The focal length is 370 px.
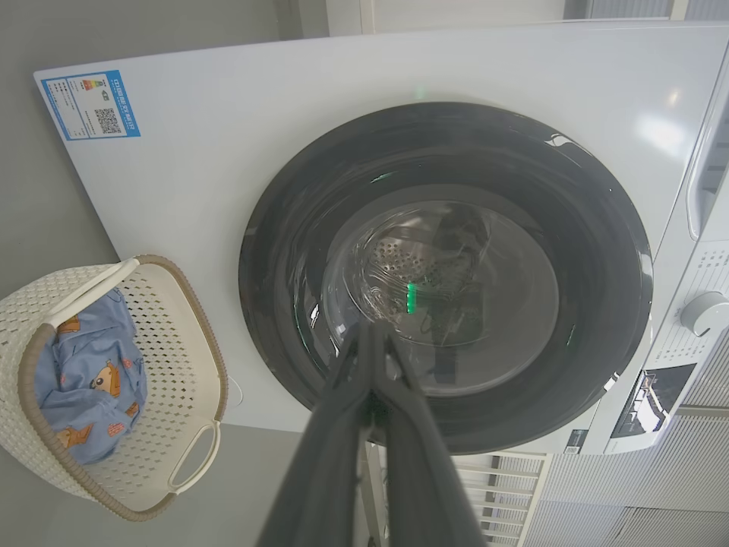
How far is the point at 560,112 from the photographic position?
1.070ft

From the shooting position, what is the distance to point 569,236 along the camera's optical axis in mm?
369

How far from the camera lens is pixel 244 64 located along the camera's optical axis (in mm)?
338

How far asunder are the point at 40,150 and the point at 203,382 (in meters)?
0.35

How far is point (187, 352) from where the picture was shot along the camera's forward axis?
53.3cm

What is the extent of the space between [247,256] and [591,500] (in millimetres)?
2400

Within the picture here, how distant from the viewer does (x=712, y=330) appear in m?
0.40

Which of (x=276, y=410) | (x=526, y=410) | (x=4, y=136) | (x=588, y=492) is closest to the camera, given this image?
(x=4, y=136)

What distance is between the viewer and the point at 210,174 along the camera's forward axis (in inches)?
15.91

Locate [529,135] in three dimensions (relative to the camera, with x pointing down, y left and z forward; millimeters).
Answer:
(-117, -140, 308)

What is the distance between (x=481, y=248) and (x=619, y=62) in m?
0.22

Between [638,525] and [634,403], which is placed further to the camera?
[638,525]

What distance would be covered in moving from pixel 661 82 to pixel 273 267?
40.6cm

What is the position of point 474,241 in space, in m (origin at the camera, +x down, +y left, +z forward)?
(-0.038, -0.132, 0.442)

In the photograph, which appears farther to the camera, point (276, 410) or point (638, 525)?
point (638, 525)

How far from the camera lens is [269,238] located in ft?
1.33

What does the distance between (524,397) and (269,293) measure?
0.35 m

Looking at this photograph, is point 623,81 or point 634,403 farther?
point 634,403

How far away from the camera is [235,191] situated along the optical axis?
1.346 ft

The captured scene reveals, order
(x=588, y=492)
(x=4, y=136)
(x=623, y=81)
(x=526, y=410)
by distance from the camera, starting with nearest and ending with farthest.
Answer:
(x=623, y=81)
(x=4, y=136)
(x=526, y=410)
(x=588, y=492)

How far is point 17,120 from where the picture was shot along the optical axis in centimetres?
38.5

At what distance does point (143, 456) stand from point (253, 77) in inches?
18.66

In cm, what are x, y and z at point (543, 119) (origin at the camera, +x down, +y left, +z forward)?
(-14.1, -16.4, 33.1)
